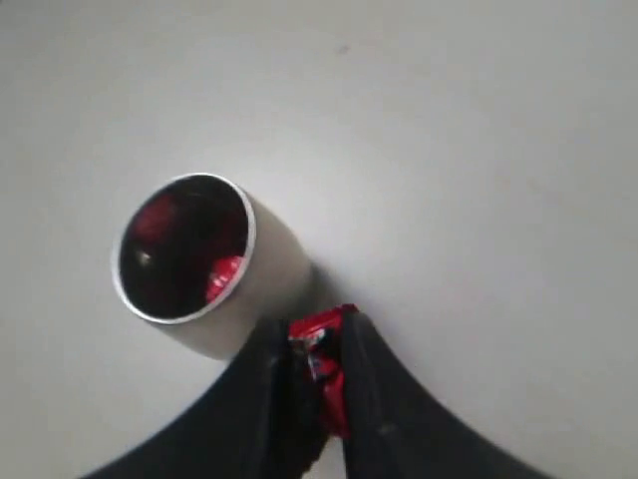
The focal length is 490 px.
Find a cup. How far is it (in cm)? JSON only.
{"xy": [206, 263], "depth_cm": 25.1}
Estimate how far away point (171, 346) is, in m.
0.27
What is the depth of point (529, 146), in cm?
25.4
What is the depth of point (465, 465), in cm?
6.1
